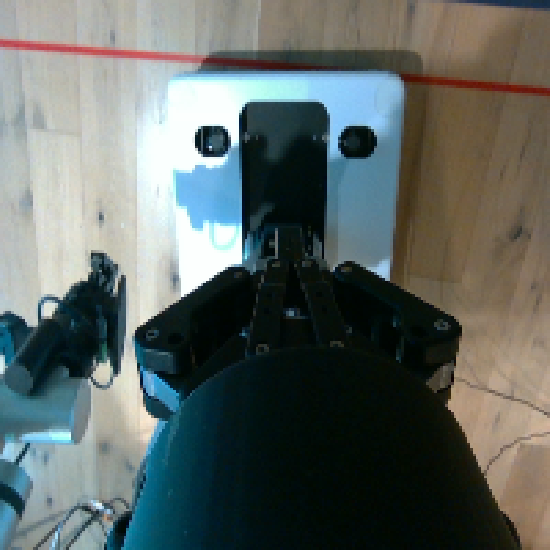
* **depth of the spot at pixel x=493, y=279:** 1.066 m
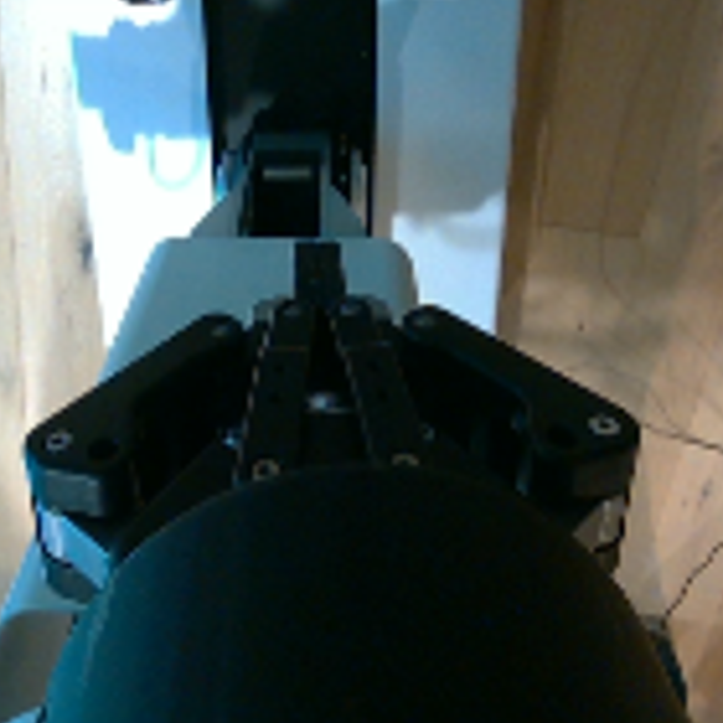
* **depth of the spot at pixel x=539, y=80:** 0.990 m
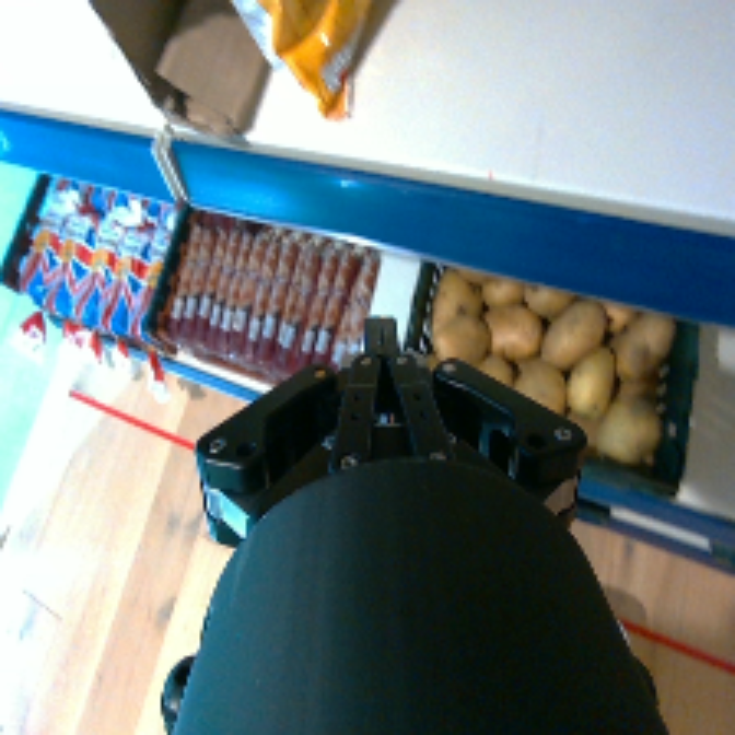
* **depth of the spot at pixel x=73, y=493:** 1.341 m
